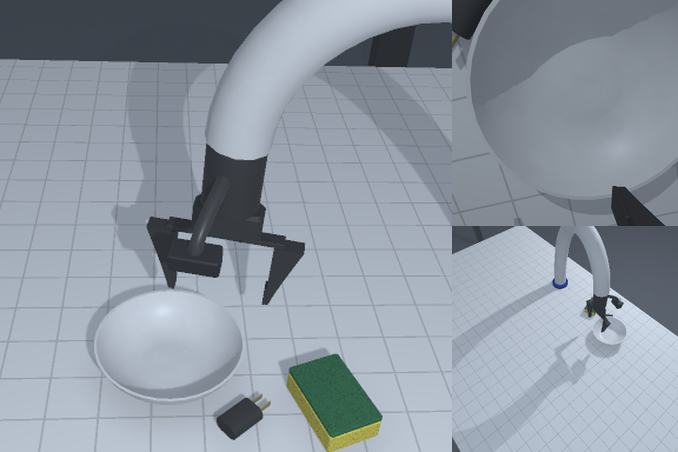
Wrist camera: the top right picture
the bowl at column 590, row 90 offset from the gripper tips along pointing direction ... 7.2 cm.
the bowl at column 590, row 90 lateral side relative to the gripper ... Right.
